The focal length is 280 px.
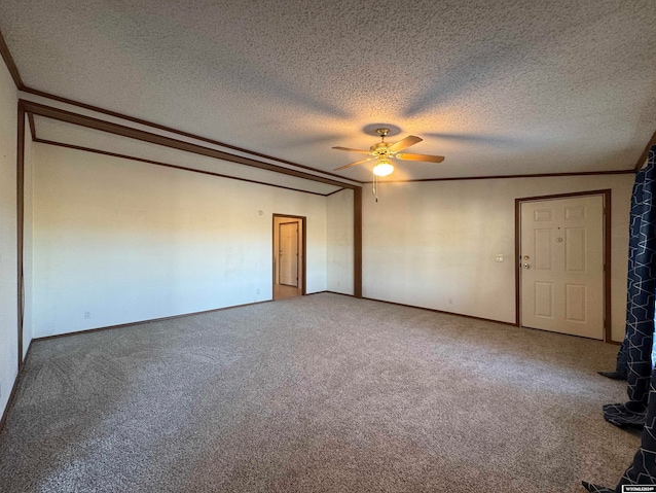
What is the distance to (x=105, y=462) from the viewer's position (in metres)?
1.70

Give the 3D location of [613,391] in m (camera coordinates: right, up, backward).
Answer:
(2.64, -1.34, -2.57)

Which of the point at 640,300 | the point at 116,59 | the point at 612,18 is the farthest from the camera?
the point at 640,300

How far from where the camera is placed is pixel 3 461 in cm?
169

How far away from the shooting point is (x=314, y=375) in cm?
284

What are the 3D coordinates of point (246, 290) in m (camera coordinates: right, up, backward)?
(-1.74, -0.94, -5.92)

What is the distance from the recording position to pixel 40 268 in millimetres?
3753

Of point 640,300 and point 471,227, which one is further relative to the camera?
point 471,227

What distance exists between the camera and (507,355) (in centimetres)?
339

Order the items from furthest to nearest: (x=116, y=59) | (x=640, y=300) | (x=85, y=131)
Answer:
1. (x=85, y=131)
2. (x=640, y=300)
3. (x=116, y=59)

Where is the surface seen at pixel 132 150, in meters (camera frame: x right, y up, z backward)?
(-2.87, 1.40, -4.07)

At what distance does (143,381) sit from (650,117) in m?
5.14

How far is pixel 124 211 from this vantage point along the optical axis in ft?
14.4

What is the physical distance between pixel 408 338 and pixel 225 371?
2.47 m

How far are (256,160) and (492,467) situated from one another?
163 inches

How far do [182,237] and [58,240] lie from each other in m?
1.60

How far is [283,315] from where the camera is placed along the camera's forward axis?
16.9 ft

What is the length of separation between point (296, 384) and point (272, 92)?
2620 mm

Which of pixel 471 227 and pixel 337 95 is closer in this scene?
pixel 337 95

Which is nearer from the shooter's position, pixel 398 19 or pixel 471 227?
pixel 398 19

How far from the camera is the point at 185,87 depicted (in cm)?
228

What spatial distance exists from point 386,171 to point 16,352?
4.04m

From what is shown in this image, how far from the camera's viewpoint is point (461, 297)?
509 centimetres
